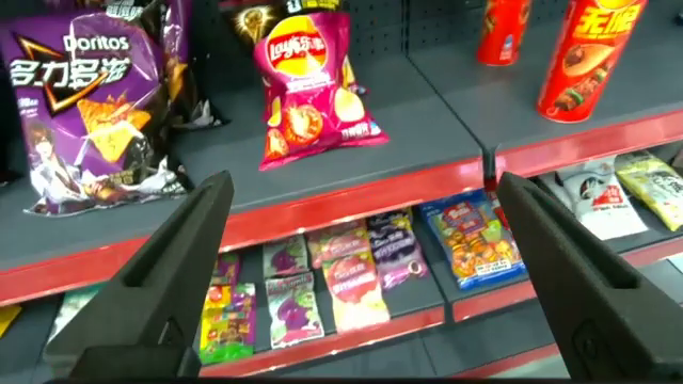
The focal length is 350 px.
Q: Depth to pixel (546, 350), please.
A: Roughly 104.8 centimeters.
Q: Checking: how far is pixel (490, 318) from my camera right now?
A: Roughly 110.2 centimeters.
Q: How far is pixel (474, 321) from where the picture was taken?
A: Roughly 109.5 centimeters.
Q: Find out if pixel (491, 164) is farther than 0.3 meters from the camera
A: Yes.
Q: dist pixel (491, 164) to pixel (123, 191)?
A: Roughly 44.8 centimeters.
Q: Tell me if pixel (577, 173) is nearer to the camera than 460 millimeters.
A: No.
